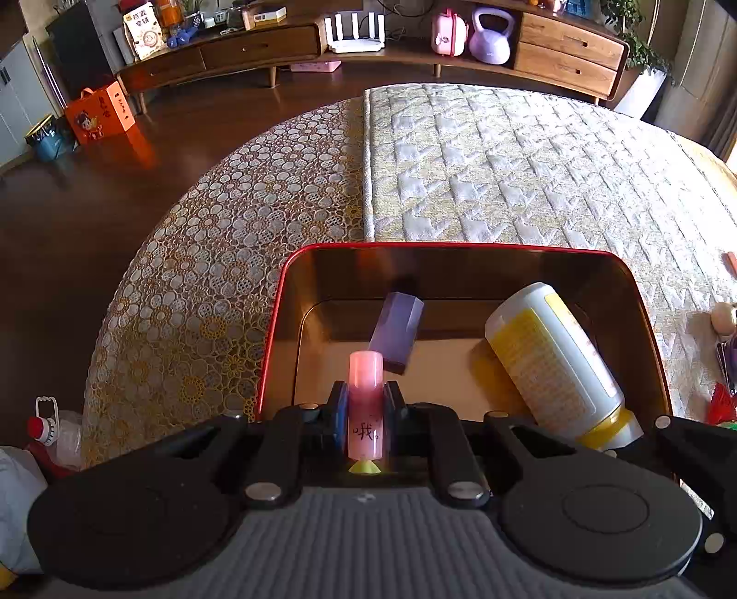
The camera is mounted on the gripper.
Distance from camera to the surface at x=475, y=74: does it exceed 50 cm?
a) Yes
b) No
Answer:
a)
Estimate depth: the long low wooden sideboard located at x=286, y=50.
a) 247.1 cm
b) 117.8 cm
Answer:
b)
Is it the case that the surface at x=394, y=263 is closer to the camera than the surface at x=143, y=112?
a) Yes
b) No
Answer:
a)
If you measured from the camera, how much farther would the surface at x=131, y=76 be than the surface at x=399, y=281?
a) 102.2 cm
b) 144.1 cm
Answer:
a)
What's farther from the viewpoint: the surface at x=504, y=406 or the surface at x=498, y=433?
a) the surface at x=498, y=433
b) the surface at x=504, y=406
Answer:
b)
Estimate the real-world distance between the surface at x=498, y=433 and the surface at x=504, y=406.
a) 4.8 cm
b) 10.3 cm
Answer:
b)
Straight-line distance, the surface at x=131, y=76 to the long low wooden sideboard located at x=286, y=50?
a) 52.6 cm
b) 90.5 cm
Answer:
b)
